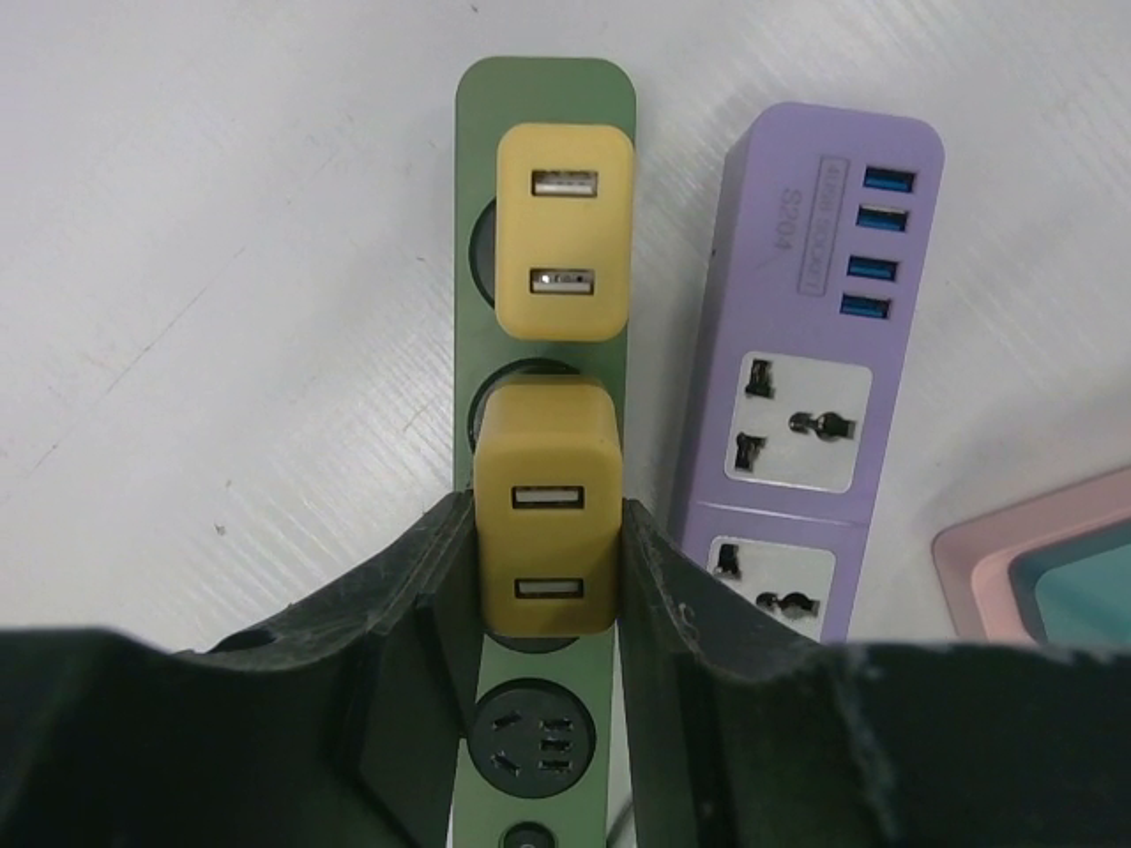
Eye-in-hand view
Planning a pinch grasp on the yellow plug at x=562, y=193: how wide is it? About 2.5 cm, judging by the image.
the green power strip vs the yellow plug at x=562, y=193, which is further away The green power strip is deeper.
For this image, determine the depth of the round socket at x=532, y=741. It's about 19.4 cm away.
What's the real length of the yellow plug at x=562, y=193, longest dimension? Best guess, 3.9 cm.
